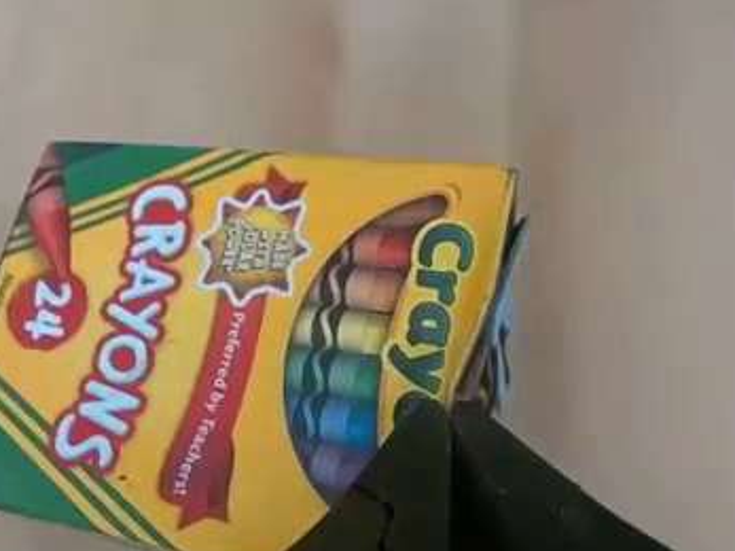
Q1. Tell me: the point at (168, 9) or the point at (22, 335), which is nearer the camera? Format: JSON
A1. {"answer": "point at (22, 335)"}

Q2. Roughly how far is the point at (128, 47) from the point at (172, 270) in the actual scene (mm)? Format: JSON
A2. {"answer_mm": 88}

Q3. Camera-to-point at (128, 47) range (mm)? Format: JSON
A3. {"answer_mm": 183}

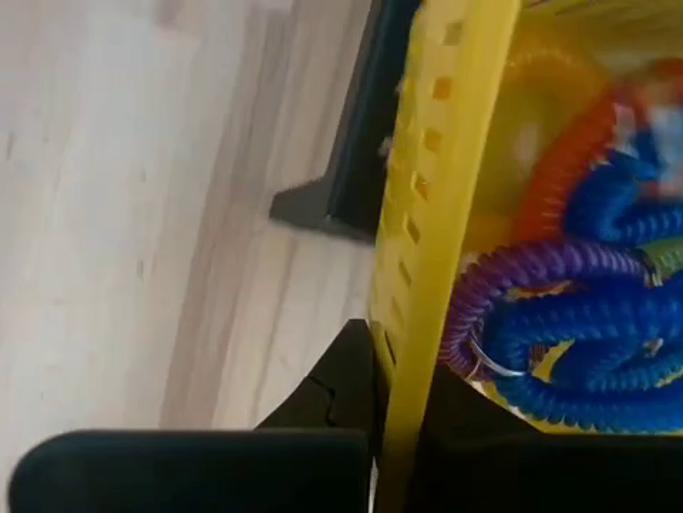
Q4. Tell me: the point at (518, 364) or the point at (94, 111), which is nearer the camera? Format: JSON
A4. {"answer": "point at (518, 364)"}

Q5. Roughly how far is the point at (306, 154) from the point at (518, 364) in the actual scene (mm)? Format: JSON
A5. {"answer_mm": 166}

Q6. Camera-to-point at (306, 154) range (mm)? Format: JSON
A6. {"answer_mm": 247}

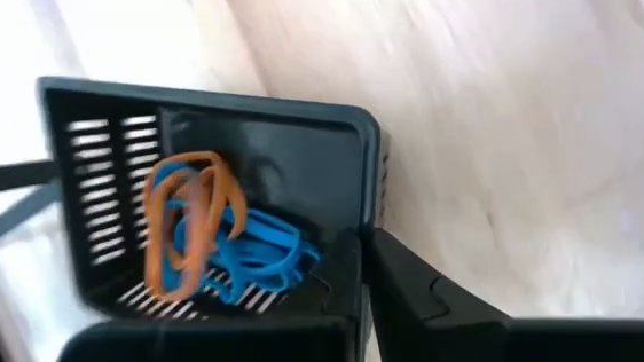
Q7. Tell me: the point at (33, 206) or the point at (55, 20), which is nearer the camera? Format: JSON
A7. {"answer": "point at (55, 20)"}

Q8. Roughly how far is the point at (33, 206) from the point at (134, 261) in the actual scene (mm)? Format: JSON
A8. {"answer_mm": 157}

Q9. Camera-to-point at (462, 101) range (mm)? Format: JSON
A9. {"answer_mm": 142}

